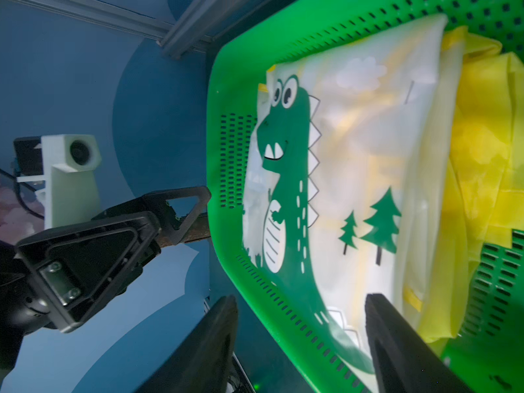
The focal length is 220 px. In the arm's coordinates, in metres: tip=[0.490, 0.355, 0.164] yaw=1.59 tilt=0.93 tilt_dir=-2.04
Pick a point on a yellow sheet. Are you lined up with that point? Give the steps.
Yellow sheet: at (484, 142)
Going straight down, the gripper lands at: (370, 275)
Error right in the picture ~ 0.039 m
Error up in the picture ~ 0.075 m
Picture right, in the arm's axes = (cos(yaw), sin(yaw)) = (cos(1.59), sin(1.59)) = (-0.019, 1.000)
Picture up, in the arm's axes = (-sin(yaw), cos(yaw)) = (-1.000, -0.019)
Move = error right * picture right + error up * picture up = 0.039 * (-0.019, 1.000) + 0.075 * (-1.000, -0.019) = (-0.076, 0.038) m
Target = tip + move = (0.490, 0.355) + (-0.076, 0.038) = (0.414, 0.393) m
Length of the move = sqrt((-0.076)**2 + 0.038**2) = 0.085 m
Lined up (within 0.02 m)? 0.085 >= 0.02, so no
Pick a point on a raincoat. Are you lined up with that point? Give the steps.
Raincoat: at (354, 169)
Going straight down, the gripper lands at: (370, 275)
Error right in the picture ~ -0.018 m
Error up in the picture ~ 0.060 m
Picture right, in the arm's axes = (cos(yaw), sin(yaw)) = (cos(1.59), sin(1.59)) = (-0.019, 1.000)
Picture up, in the arm's axes = (-sin(yaw), cos(yaw)) = (-1.000, -0.019)
Move = error right * picture right + error up * picture up = -0.018 * (-0.019, 1.000) + 0.060 * (-1.000, -0.019) = (-0.060, -0.019) m
Target = tip + move = (0.490, 0.355) + (-0.060, -0.019) = (0.430, 0.336) m
Length of the move = sqrt((-0.060)**2 + (-0.019)**2) = 0.063 m
Lined up (within 0.02 m)? 0.063 >= 0.02, so no
